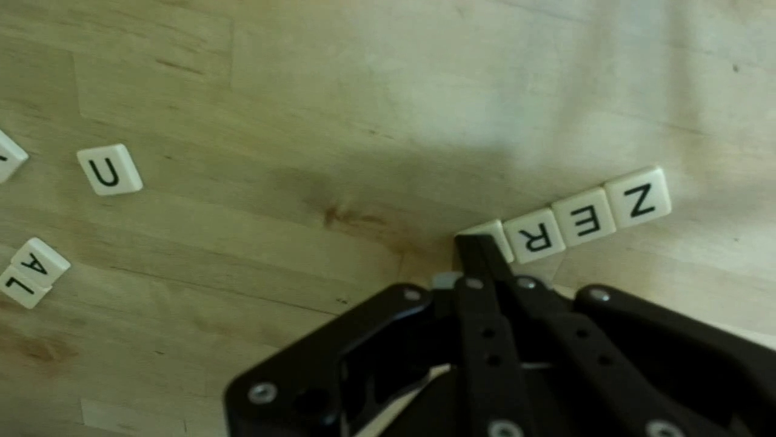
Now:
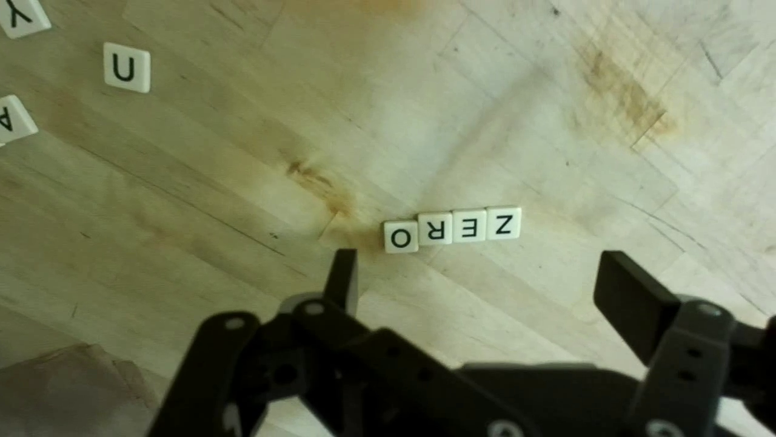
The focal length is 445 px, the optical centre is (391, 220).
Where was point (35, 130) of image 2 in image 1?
[67, 265]
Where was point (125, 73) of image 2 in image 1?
[109, 177]
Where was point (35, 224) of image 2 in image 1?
[113, 354]
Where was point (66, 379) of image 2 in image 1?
out of view
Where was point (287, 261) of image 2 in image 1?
hidden
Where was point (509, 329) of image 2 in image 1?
hidden
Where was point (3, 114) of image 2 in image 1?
[33, 260]
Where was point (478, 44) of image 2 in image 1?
out of view
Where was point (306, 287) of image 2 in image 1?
hidden
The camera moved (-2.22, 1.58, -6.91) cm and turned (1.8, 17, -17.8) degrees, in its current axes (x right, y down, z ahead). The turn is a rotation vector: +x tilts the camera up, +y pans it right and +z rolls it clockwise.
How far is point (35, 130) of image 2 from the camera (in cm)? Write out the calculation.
In image 1: (67, 265)
Lens distortion: small
With the camera's turn undone = (67, 265) rotated by (-1.8, -17, 17.8) degrees = (-199, 135)
Disparity in x = -199 - 35 = -234 px
Pixels from centre = -199 - 391 = -590 px
Depth = (focal length * move right - pixels from centre * move ahead) / disparity = (445 * (-2.22) - (-590) * (-6.91)) / (-234) = (-987.9 - 4076.9) / (-234) = -5064.8 / (-234) = 21.6 cm
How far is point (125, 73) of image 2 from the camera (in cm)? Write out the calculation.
In image 1: (109, 177)
Lens distortion: small
With the camera's turn undone = (109, 177) rotated by (-1.8, -17, 17.8) degrees = (-86, 49)
Disparity in x = -86 - 125 = -211 px
Pixels from centre = -86 - 391 = -477 px
Depth = (focal length * move right - pixels from centre * move ahead) / disparity = (445 * (-2.22) - (-477) * (-6.91)) / (-211) = (-987.9 - 3296.07) / (-211) = -4283.97 / (-211) = 20.3 cm
